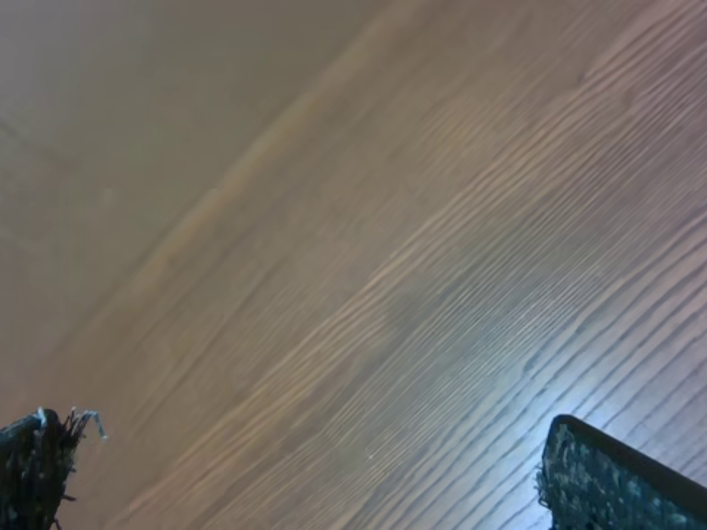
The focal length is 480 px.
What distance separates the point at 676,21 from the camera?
1.419 feet

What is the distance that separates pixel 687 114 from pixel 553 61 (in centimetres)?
14.4

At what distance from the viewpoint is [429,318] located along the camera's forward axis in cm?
42.6

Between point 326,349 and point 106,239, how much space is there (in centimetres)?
45.7

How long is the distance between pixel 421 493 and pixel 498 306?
156 mm

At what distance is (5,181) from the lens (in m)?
0.614

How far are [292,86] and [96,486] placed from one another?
613 millimetres

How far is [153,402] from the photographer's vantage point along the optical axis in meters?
0.578

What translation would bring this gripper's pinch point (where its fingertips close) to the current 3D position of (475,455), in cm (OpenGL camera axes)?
(9.5, -10.3, -25.8)

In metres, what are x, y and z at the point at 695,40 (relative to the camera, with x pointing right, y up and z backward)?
(0.281, 0.185, -0.415)

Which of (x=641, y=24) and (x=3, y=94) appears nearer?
(x=641, y=24)

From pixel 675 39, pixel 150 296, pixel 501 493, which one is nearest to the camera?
pixel 501 493

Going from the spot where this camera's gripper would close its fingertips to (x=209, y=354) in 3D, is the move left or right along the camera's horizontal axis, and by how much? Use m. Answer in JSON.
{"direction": "left", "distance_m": 0.165}

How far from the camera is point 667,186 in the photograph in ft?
1.215

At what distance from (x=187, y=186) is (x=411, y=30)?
0.400 metres

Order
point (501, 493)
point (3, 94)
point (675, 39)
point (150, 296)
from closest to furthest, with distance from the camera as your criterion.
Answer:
1. point (501, 493)
2. point (675, 39)
3. point (3, 94)
4. point (150, 296)

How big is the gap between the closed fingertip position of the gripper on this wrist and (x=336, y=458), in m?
0.342

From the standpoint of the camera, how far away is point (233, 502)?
445mm

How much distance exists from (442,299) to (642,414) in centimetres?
16.7

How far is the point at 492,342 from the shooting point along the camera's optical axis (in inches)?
15.20

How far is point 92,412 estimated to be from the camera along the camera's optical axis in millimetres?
643

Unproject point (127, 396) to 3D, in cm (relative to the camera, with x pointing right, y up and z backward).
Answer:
(-30.3, -17.7, -61.5)

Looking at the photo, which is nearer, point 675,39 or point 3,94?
point 675,39

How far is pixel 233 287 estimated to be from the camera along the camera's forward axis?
0.598 meters

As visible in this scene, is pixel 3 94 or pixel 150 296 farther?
pixel 150 296

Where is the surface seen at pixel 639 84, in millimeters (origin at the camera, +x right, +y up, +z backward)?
(242, 153, -423)

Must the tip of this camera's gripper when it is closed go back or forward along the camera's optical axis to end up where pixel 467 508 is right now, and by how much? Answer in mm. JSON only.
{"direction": "forward", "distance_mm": 245}
